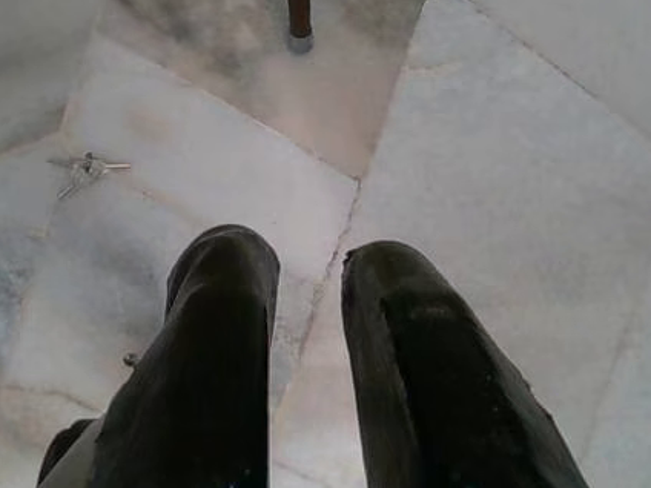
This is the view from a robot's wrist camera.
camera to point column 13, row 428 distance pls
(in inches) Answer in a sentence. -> That's 24.5 in.
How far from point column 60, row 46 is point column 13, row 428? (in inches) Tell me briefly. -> Around 16.0 in, point to point.
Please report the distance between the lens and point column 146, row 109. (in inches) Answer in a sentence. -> The camera is 25.2 in from point column 146, row 109.
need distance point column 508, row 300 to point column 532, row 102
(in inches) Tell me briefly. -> 8.6 in or so.
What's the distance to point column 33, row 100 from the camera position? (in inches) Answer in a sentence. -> That's 24.5 in.
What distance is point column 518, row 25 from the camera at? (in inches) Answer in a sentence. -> The depth is 27.6 in.
